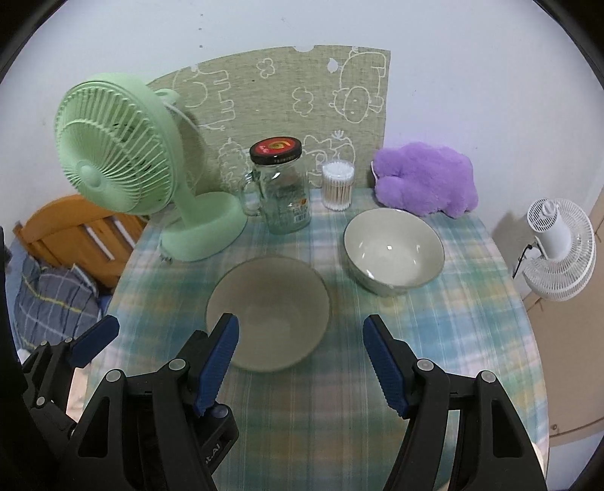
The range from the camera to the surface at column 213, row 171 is 0.423 m.
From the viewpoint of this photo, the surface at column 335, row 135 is 0.371 m away.
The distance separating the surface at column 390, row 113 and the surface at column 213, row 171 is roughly 0.354 m.
